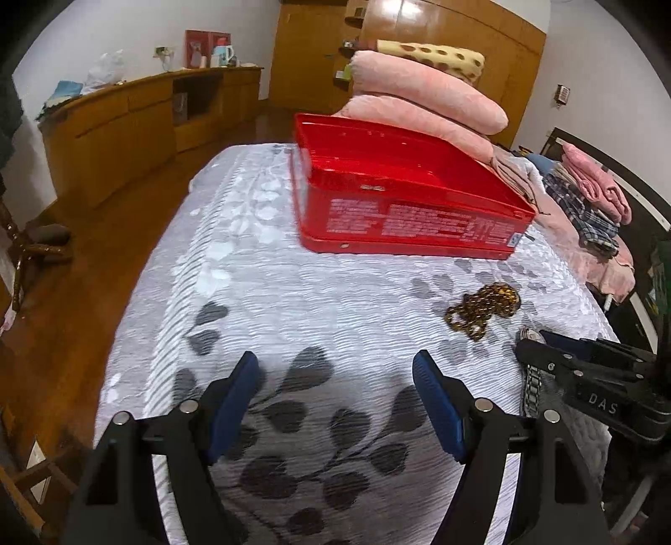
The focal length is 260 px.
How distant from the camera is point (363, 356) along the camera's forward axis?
14.3 cm

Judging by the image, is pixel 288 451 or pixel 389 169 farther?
pixel 389 169

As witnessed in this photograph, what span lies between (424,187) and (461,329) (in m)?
0.11

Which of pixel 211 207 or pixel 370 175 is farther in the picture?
pixel 211 207

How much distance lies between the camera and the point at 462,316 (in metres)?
0.17

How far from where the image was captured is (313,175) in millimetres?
157

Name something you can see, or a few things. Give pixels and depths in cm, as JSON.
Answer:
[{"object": "watch", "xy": [529, 336], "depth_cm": 16.3}]

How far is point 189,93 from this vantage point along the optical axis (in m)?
1.35

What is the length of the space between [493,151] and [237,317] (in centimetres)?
115.1

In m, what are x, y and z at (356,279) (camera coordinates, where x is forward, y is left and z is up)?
(0.186, -0.015, 0.004)

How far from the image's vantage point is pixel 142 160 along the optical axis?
107.0 cm

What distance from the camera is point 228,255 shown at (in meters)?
0.18

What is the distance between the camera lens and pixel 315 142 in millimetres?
331

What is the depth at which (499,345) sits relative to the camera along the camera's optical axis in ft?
0.54

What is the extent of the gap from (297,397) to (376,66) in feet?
3.33

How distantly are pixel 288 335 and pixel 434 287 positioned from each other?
0.12 metres

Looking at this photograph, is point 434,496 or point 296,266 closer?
point 434,496

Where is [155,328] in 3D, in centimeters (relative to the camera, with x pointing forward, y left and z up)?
(12.6, 10.8, -2.6)
